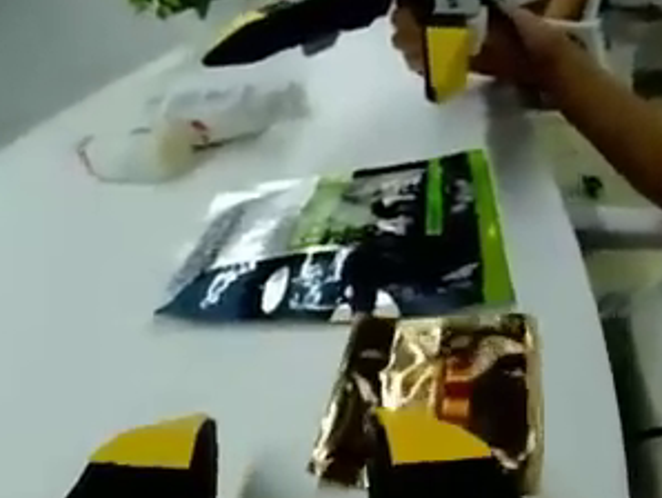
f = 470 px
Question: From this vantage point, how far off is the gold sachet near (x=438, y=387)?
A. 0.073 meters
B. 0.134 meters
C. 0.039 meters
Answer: B.

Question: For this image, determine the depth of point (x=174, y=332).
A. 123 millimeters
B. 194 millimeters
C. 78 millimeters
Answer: B.

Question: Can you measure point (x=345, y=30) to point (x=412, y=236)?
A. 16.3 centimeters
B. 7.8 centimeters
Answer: A.

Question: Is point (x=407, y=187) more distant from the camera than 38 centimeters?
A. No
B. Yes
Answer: A.

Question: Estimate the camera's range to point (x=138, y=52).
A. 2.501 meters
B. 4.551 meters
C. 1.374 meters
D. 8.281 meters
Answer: A.

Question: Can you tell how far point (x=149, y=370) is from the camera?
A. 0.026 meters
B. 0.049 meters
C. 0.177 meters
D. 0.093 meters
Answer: C.

